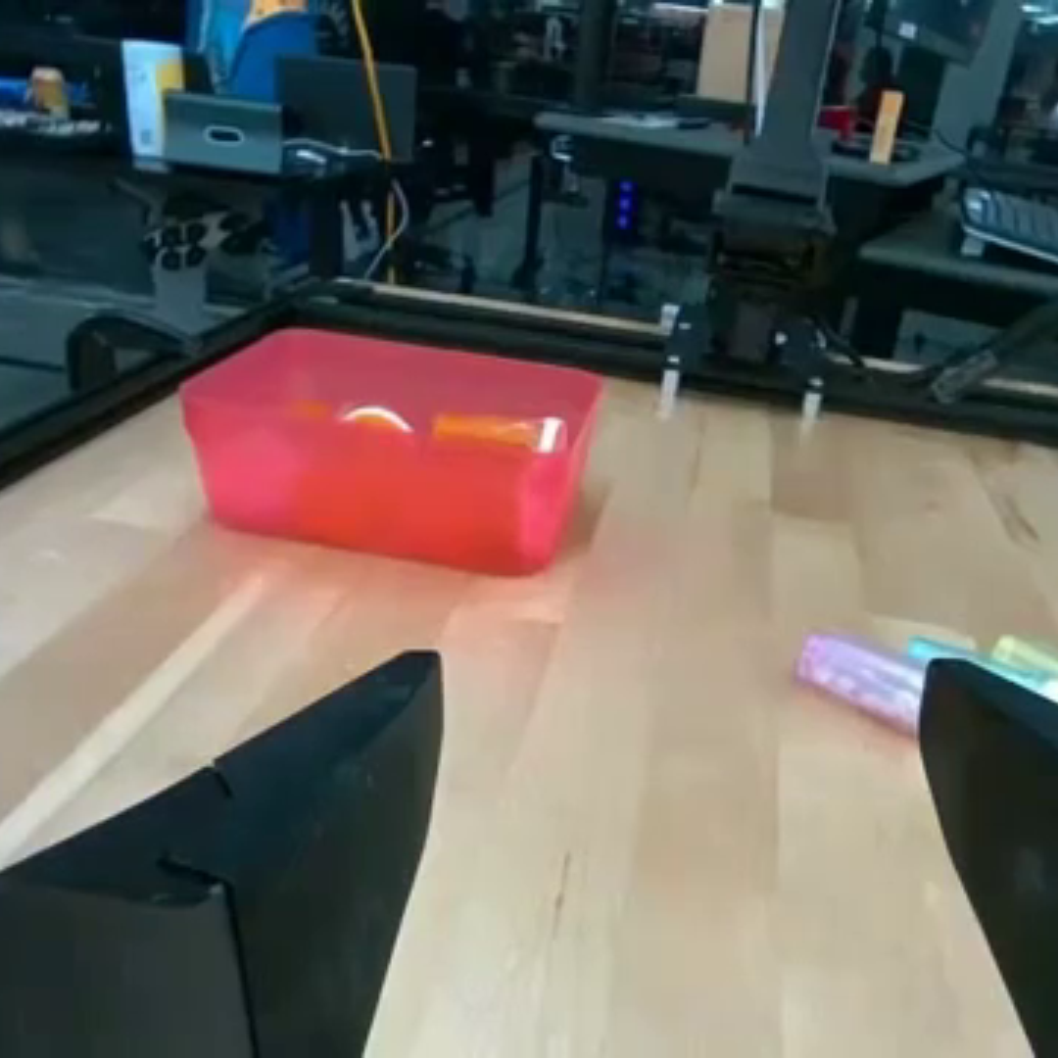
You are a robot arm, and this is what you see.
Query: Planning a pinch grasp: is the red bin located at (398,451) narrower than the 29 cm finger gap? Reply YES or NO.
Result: YES.
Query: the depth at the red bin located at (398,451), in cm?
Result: 41.3 cm.
